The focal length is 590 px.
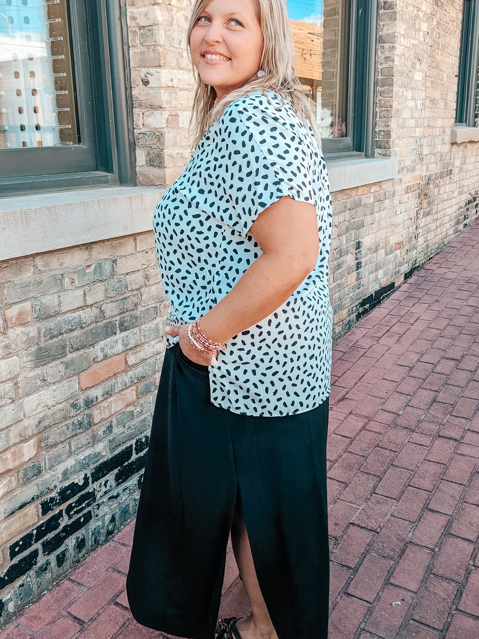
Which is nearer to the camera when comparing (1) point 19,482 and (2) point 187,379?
(2) point 187,379

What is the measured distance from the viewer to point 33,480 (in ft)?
7.00

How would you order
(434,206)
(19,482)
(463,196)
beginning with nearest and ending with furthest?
(19,482) → (434,206) → (463,196)

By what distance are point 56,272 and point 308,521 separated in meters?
1.21

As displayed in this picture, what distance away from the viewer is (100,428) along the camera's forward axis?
7.94ft

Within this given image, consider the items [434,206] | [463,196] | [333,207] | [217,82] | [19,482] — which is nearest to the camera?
[217,82]

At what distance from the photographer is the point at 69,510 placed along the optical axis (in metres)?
2.31

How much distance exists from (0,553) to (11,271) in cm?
97

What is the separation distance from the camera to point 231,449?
5.10ft

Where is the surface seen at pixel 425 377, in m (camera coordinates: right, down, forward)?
(1.26, 0.39, 4.01)

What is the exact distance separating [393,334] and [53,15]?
11.2 feet

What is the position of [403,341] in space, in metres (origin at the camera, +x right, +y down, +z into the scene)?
(1.29, 0.17, 4.66)

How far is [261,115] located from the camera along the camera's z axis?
127 centimetres

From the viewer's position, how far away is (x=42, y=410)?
2.13m

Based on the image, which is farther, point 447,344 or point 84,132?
point 447,344

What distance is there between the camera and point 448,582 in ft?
7.43

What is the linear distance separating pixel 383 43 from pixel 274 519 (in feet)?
15.1

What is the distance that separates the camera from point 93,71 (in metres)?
2.46

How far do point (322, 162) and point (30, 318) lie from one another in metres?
1.14

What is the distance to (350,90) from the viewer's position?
506 centimetres

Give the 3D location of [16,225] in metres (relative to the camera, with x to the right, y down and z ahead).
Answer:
(-0.71, -0.30, 1.89)

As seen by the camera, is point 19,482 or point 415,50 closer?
point 19,482

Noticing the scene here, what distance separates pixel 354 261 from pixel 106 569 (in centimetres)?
321
